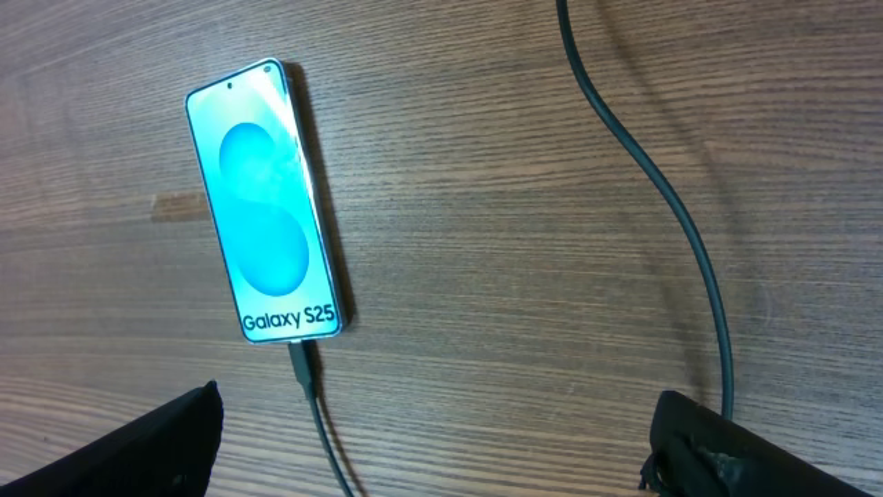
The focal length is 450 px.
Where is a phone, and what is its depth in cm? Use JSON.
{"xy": [246, 133], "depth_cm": 23.6}
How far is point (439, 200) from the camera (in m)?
0.216
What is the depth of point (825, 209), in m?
0.168
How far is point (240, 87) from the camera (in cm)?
23.3
